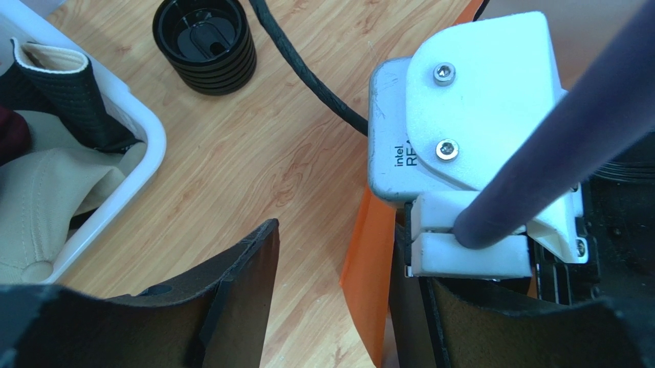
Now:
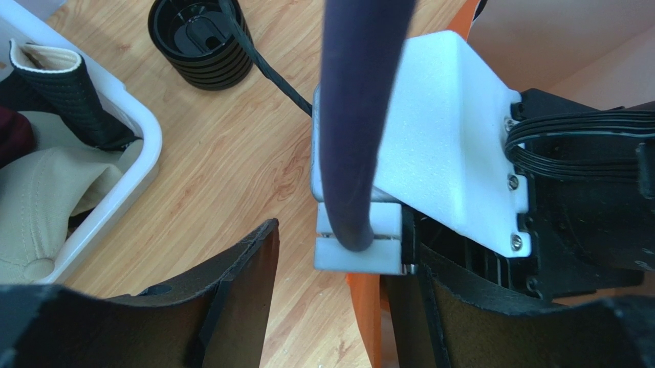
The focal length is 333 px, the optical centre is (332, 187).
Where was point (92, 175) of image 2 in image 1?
[95, 176]
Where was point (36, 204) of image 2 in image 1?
[37, 206]
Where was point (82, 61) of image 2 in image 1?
[88, 62]
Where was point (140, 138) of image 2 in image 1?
[141, 141]
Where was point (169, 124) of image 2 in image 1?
[168, 128]
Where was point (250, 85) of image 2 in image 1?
[251, 91]
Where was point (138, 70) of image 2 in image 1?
[138, 72]
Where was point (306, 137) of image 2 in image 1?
[307, 144]
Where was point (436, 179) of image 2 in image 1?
moved
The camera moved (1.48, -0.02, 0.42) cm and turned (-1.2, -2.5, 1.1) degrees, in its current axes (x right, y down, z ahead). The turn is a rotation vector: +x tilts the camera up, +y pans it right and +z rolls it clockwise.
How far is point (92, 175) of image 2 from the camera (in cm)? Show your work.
Match in image 1: (95, 176)
Lens distortion: small
With the camera's turn undone = (95, 176) rotated by (1.2, 2.5, -1.1) degrees = (116, 174)
Shift in x = 116 − 92 = 24 px
Pixels from centre = 116 − 332 = -216 px
Depth = (focal length × move right − pixels from centre × move ahead) / shift = (333 × 1.48 − (-216) × 0.42) / 24 = (492.84 − (-90.72)) / 24 = 583.56 / 24 = 24.3 cm
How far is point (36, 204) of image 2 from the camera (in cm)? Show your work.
Match in image 1: (37, 206)
Lens distortion: small
With the camera's turn undone = (37, 206) rotated by (1.2, 2.5, -1.1) degrees = (63, 204)
Shift in x = 63 − 36 = 27 px
Pixels from centre = 63 − 332 = -269 px
Depth = (focal length × move right − pixels from centre × move ahead) / shift = (333 × 1.48 − (-269) × 0.42) / 27 = (492.84 − (-112.98)) / 27 = 605.82 / 27 = 22.4 cm
